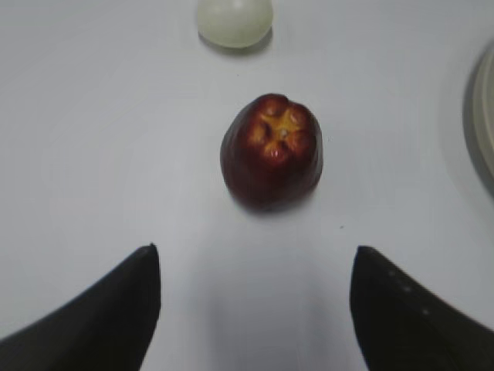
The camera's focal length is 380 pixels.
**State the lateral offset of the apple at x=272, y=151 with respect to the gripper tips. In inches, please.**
right by 0.4 inches

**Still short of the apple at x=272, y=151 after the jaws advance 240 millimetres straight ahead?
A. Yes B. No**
B

